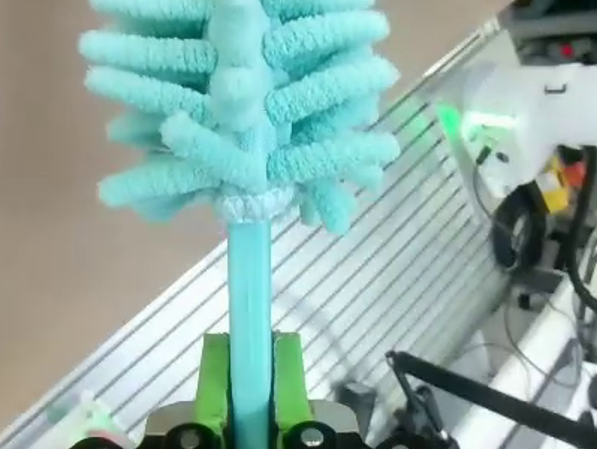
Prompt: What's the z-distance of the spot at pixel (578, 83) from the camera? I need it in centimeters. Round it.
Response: 65 cm

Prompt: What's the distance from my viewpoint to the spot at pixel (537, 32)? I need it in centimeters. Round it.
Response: 180 cm

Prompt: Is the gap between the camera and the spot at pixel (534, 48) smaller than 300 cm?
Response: Yes

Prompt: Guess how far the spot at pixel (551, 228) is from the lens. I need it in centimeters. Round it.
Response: 93 cm

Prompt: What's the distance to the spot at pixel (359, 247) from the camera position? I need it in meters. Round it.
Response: 0.72 m

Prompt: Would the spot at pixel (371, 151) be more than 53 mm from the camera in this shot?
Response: Yes

